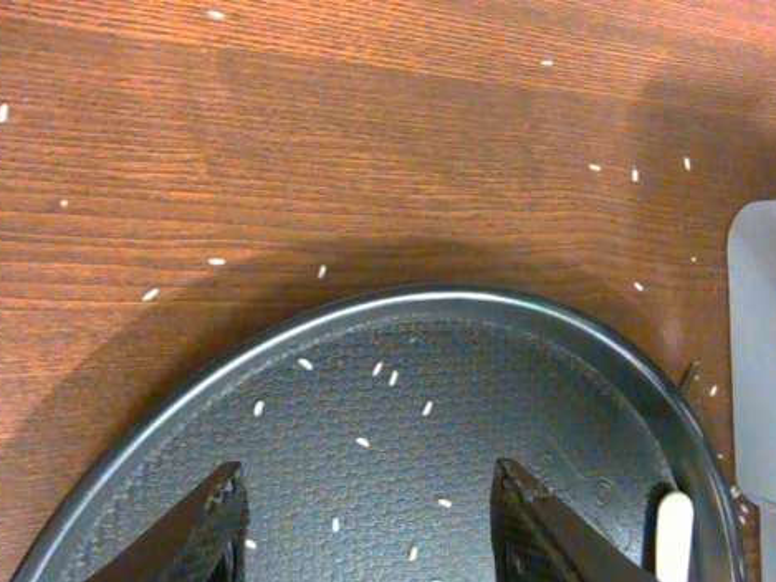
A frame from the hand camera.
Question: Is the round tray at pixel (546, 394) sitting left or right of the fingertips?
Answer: Right

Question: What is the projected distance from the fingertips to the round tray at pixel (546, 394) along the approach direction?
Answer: 148 millimetres

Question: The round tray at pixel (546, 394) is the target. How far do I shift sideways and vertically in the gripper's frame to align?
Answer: Right by 86 millimetres, down by 88 millimetres

